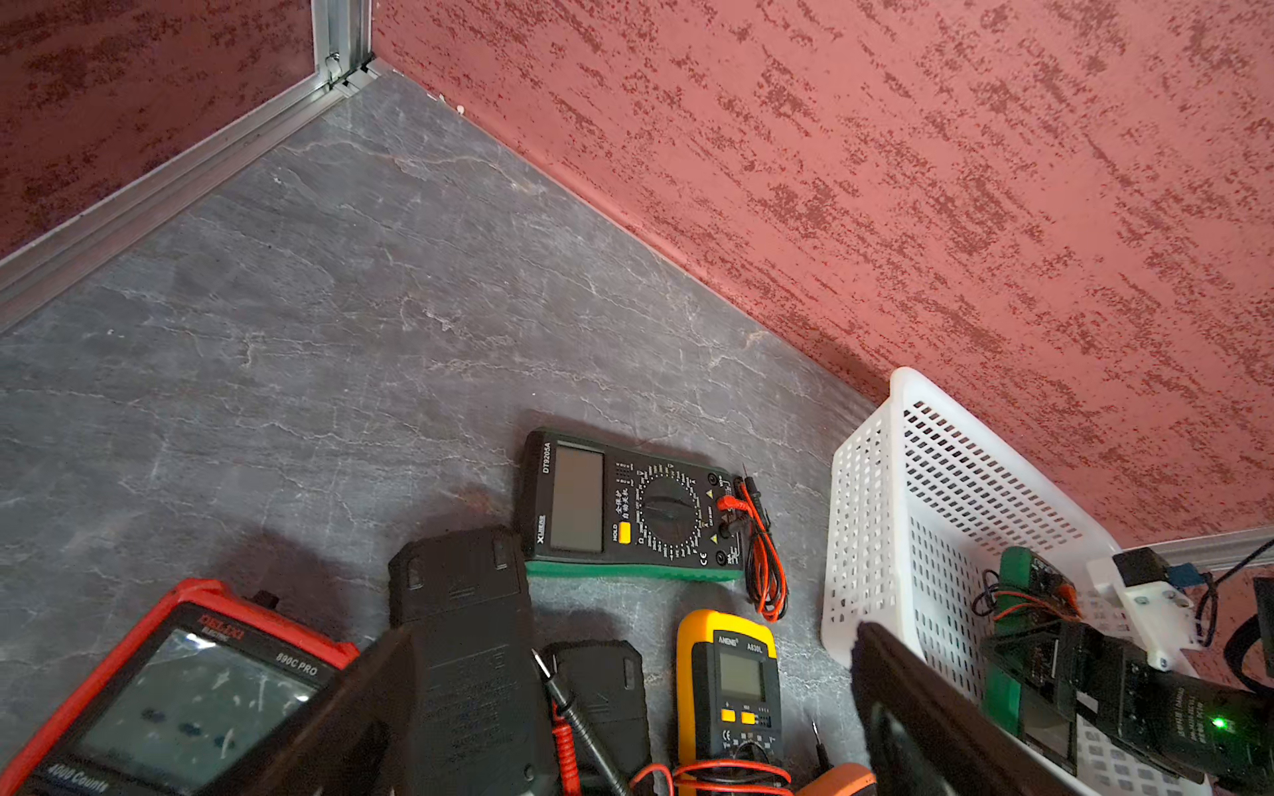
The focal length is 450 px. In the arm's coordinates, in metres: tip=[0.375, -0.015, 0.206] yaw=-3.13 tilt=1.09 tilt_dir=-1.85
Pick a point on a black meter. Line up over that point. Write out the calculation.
Black meter: at (470, 621)
Going straight down, the gripper lands at: (479, 668)
Gap right in the image ≈ -0.007 m
Gap up in the image ≈ 0.018 m
Image right, in the arm's axes = (cos(yaw), sin(yaw)) = (cos(-3.13), sin(-3.13)) = (-1.000, -0.012)
Image up, in the arm's axes = (-sin(yaw), cos(yaw)) = (0.012, -1.000)
Move = gap right × image right + gap up × image up = -0.007 × (-1.000, -0.012) + 0.018 × (0.012, -1.000) = (0.007, -0.018) m
Goal = tip + move = (0.375, -0.015) + (0.007, -0.018) = (0.382, -0.033) m
Distance to move = √(0.007² + (-0.018)²) = 0.019 m
Lined up to begin with (within 0.02 m)? 0.019 < 0.02, so yes
